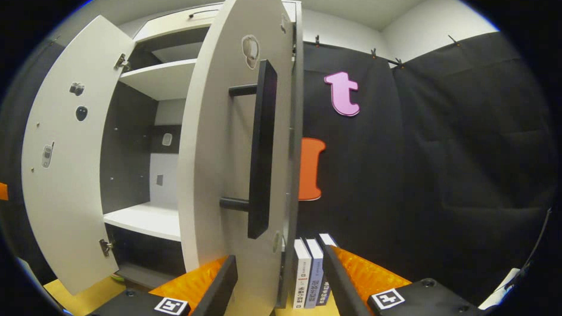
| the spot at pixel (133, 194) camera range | 520 millimeters |
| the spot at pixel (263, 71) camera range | 160 millimeters |
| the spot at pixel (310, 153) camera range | 819 millimeters |
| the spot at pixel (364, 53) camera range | 1059 millimeters |
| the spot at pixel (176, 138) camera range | 683 millimeters |
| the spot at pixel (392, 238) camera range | 907 millimeters |
